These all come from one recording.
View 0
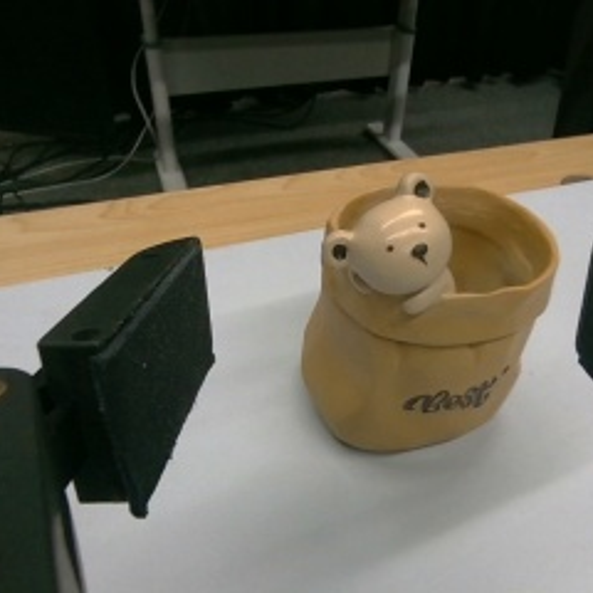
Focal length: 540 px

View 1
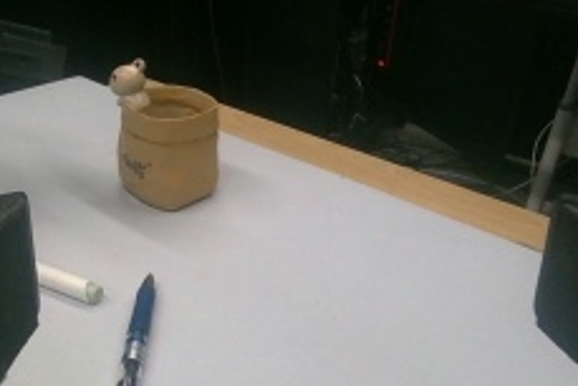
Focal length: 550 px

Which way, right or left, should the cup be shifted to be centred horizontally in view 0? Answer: Left.
